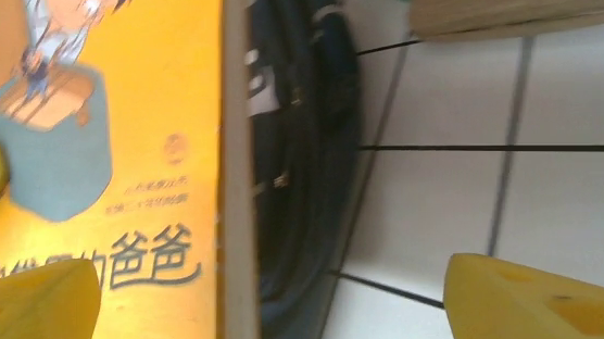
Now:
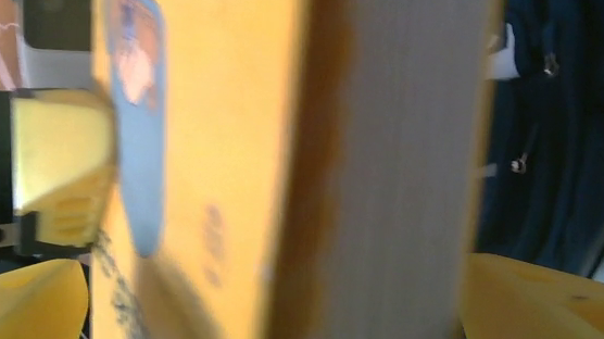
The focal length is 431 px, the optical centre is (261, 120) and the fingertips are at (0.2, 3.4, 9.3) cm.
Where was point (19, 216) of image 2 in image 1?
out of view
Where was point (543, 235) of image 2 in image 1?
[301, 237]
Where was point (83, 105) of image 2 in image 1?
out of view
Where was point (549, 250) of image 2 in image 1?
[305, 250]
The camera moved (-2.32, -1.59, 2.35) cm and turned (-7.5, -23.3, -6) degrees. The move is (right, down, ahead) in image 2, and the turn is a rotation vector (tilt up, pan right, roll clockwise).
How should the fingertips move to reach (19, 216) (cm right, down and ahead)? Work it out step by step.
In image 1: out of view, so can't triangulate
Depth by eye ≈ 11.8 cm
Right of the camera = (x − centre x) × depth / focal length = (19 − 261) × 11.8 / 431 = -6.6 cm
Down from the camera = (y − centre y) × depth / focal length = (216 − 120) × 11.8 / 431 = 2.6 cm
From the fingertips = (right, down, depth) − fingertips = (-6.6, 2.6, 11.8) − (0.2, 3.4, 9.3) = (-6.8, -0.8, 2.5) cm
Between the fingers? no
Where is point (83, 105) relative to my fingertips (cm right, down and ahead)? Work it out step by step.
In image 1: out of view, so can't triangulate
Depth by eye ≈ 11.5 cm
Right of the camera = (x − centre x) × depth / focal length = (83 − 261) × 11.5 / 431 = -4.7 cm
Down from the camera = (y − centre y) × depth / focal length = (105 − 120) × 11.5 / 431 = -0.4 cm
From the fingertips = (right, down, depth) − fingertips = (-4.7, -0.4, 11.5) − (0.2, 3.4, 9.3) = (-4.9, -3.8, 2.2) cm
Between the fingers? no
